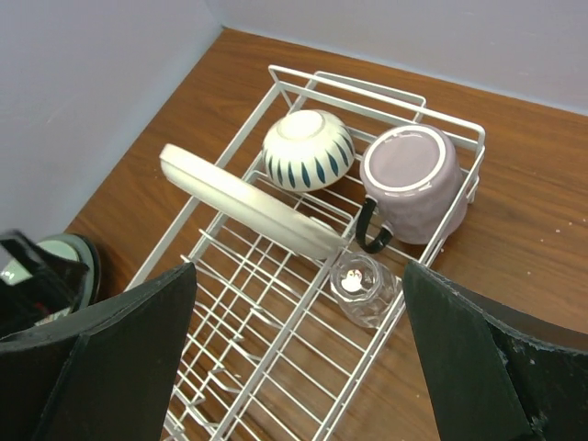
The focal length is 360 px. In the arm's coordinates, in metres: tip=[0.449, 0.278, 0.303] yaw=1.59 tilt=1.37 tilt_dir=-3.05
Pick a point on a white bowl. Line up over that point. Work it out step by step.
White bowl: pixel (309, 152)
Going straight down, the gripper lands at: (375, 342)
Offset right in the picture ≈ -0.050 m
Offset up in the picture ≈ 0.200 m
Picture right, in the arm's axes = (cos(yaw), sin(yaw)) = (cos(1.59), sin(1.59)) = (-0.019, 1.000)
Picture up, in the arm's axes = (-sin(yaw), cos(yaw)) = (-1.000, -0.019)
Move = offset right · picture right + offset up · picture up = -0.050 · (-0.019, 1.000) + 0.200 · (-1.000, -0.019) = (-0.199, -0.054) m
New position = tip + move = (0.449, 0.278) + (-0.199, -0.054) = (0.250, 0.224) m
Distance to move = √((-0.199)² + (-0.054)²) = 0.206 m
Lined up before moving (within 0.02 m)? 0.206 ≥ 0.02, so no
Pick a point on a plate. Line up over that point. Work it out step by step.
Plate: pixel (219, 188)
Going straight down, the gripper lands at: (375, 342)
Offset right in the picture ≈ -0.080 m
Offset up in the picture ≈ 0.090 m
Picture right, in the arm's axes = (cos(yaw), sin(yaw)) = (cos(1.59), sin(1.59)) = (-0.019, 1.000)
Picture up, in the arm's axes = (-sin(yaw), cos(yaw)) = (-1.000, -0.019)
Move = offset right · picture right + offset up · picture up = -0.080 · (-0.019, 1.000) + 0.090 · (-1.000, -0.019) = (-0.088, -0.082) m
New position = tip + move = (0.449, 0.278) + (-0.088, -0.082) = (0.361, 0.196) m
Distance to move = √((-0.088)² + (-0.082)²) = 0.120 m
Lined up before moving (within 0.02 m)? 0.120 ≥ 0.02, so no
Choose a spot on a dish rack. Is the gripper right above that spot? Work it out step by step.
Dish rack: pixel (274, 365)
Going straight down, the gripper lands at: (375, 342)
Offset right in the picture ≈ -0.133 m
Offset up in the picture ≈ -0.003 m
Picture right, in the arm's axes = (cos(yaw), sin(yaw)) = (cos(1.59), sin(1.59)) = (-0.019, 1.000)
Picture up, in the arm's axes = (-sin(yaw), cos(yaw)) = (-1.000, -0.019)
Move = offset right · picture right + offset up · picture up = -0.133 · (-0.019, 1.000) + (-0.003) · (-1.000, -0.019) = (0.006, -0.133) m
New position = tip + move = (0.449, 0.278) + (0.006, -0.133) = (0.455, 0.145) m
Distance to move = √(0.006² + (-0.133)²) = 0.133 m
Lined up (within 0.02 m)? 0.133 ≥ 0.02, so no
